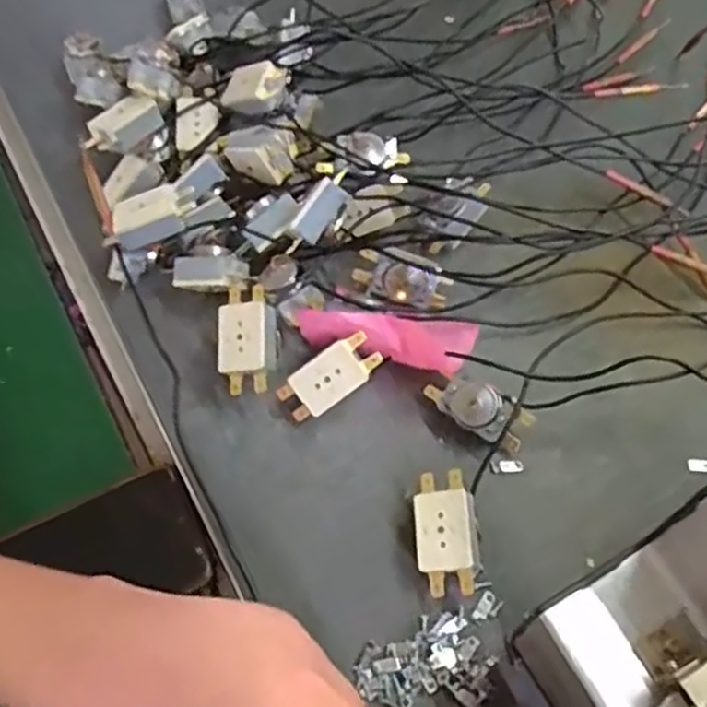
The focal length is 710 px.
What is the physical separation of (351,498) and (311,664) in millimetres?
122

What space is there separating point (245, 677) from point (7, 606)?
0.313 ft

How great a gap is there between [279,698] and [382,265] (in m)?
0.246

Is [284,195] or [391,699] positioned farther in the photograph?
[284,195]

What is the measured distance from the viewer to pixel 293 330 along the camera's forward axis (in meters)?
0.420

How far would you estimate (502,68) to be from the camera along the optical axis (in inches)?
20.40

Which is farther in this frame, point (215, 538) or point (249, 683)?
point (215, 538)

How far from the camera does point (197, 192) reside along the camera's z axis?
1.489 feet

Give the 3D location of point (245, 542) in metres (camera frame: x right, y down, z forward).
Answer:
(-0.056, 0.099, 0.381)

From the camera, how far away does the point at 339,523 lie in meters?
0.382

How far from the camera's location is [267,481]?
1.284 ft

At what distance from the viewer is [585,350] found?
427 millimetres

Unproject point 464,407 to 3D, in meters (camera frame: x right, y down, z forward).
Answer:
(0.062, 0.030, 0.394)

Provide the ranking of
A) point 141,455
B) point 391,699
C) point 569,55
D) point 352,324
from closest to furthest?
1. point 391,699
2. point 352,324
3. point 141,455
4. point 569,55

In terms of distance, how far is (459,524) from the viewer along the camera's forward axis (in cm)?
35.1

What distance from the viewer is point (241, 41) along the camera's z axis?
509 mm

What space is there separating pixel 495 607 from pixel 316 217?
235mm

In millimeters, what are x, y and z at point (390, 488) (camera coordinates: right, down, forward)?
(21, 73, 391)

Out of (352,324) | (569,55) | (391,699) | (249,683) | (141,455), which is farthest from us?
(569,55)

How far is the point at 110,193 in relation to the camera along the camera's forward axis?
0.472 m

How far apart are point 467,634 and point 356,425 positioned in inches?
4.93

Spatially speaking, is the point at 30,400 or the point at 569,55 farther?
the point at 569,55

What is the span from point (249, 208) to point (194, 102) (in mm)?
97
